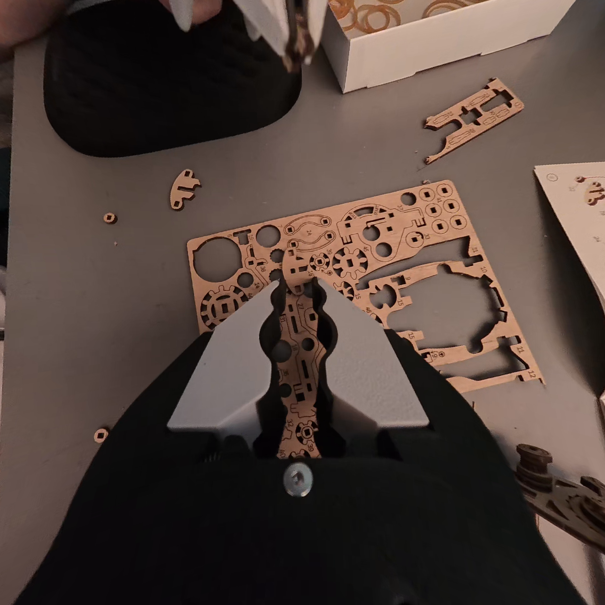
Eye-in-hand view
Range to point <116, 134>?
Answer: 17.4 cm
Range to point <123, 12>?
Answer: 18.8 cm
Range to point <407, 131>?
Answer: 18.2 cm
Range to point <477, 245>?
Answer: 15.8 cm
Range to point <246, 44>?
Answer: 17.9 cm
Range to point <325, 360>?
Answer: 8.2 cm
